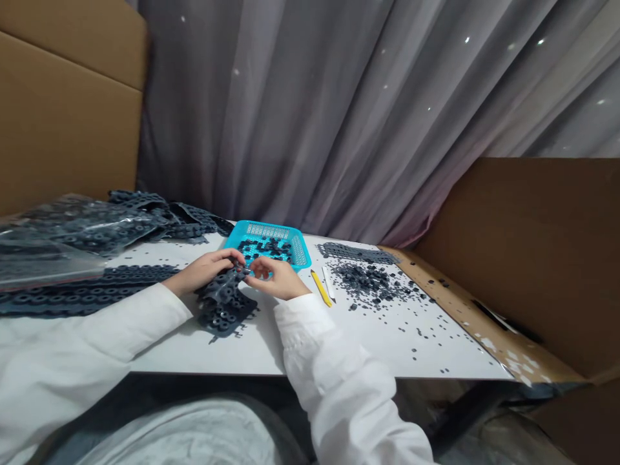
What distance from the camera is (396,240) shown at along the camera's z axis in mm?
893

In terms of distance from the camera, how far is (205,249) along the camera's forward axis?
1.744 feet

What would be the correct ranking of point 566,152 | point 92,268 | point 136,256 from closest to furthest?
point 92,268 < point 136,256 < point 566,152

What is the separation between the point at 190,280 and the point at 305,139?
577 mm

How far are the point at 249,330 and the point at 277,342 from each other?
5.1cm

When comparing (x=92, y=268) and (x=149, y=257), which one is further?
(x=149, y=257)

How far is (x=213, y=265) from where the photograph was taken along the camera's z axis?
313 mm

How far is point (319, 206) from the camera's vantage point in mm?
736

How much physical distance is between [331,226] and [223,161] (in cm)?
48.6

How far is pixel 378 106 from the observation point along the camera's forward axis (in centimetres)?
58.2

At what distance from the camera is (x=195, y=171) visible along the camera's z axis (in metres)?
0.633

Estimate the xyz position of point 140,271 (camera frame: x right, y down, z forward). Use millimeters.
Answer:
(-313, 95, 370)

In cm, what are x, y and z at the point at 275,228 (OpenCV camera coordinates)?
(-11.7, -2.1, 68.8)

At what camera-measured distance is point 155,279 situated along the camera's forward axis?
0.357m

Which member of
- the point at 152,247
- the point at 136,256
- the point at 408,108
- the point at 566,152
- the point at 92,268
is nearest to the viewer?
the point at 92,268

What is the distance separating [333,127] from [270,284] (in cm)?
59.1

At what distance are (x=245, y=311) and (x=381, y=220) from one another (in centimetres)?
67.8

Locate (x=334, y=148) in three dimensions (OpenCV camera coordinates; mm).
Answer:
(78, -351, 622)

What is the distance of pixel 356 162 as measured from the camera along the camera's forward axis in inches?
26.60

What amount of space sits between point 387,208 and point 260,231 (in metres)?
0.507

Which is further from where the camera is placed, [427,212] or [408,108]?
[427,212]

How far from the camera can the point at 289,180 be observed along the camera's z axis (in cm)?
68.0
